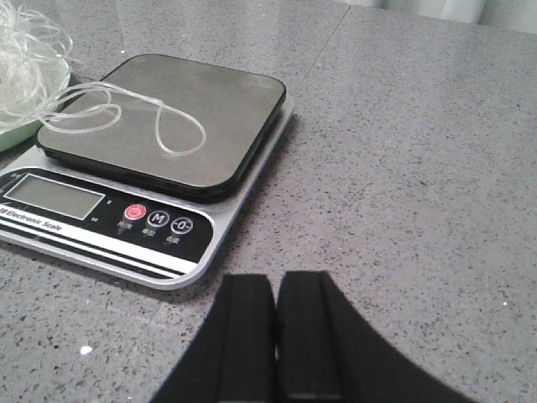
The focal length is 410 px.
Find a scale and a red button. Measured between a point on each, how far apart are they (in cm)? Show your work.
Scale: at (152, 168), depth ≈ 24.7 cm
Red button: at (132, 214), depth ≈ 23.7 cm
Offset across the image ≈ 2.8 cm
Depth offset = 24.7 - 23.7 = 1.0 cm
Total distance = sqrt(offset across the image^2 + depth offset^2) = sqrt(2.8^2 + 1.0^2) = 3.0 cm
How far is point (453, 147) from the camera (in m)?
0.34
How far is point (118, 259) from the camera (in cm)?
21.5
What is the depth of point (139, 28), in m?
0.49
